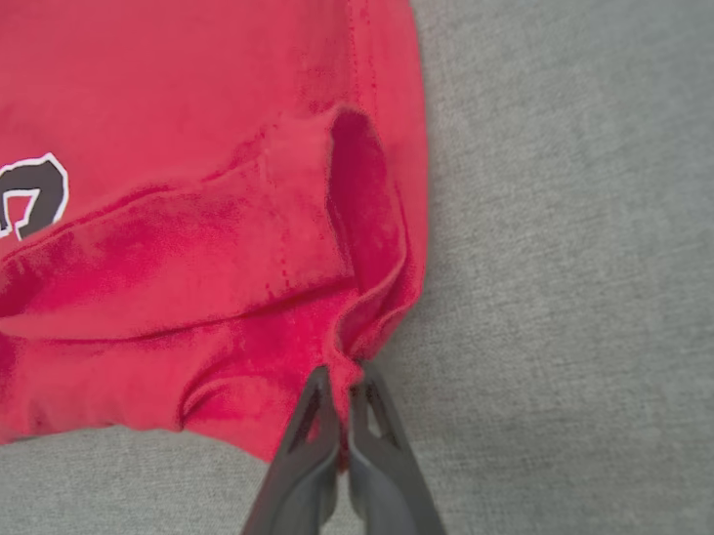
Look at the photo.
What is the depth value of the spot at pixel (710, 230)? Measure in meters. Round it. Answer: 0.09
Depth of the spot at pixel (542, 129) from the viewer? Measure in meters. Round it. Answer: 0.11
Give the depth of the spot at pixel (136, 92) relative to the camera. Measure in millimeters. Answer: 160
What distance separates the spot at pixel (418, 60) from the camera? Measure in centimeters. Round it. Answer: 12
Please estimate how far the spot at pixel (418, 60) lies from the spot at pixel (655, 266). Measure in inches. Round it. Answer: 3
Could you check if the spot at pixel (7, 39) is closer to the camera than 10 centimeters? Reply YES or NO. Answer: NO
